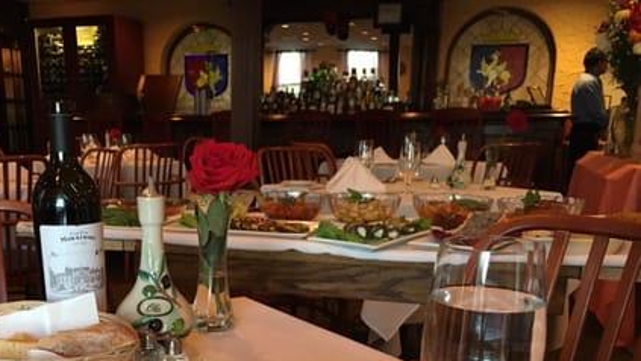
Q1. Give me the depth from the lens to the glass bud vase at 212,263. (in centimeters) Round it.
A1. Roughly 122 cm.

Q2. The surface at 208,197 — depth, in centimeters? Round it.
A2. I'd say 119 cm.

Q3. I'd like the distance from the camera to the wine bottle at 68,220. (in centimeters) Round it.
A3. About 111 cm.

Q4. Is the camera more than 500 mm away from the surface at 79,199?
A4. yes

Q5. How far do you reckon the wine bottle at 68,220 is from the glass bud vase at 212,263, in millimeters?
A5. 195 mm

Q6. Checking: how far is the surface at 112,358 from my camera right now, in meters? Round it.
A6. That's 1.02 m.

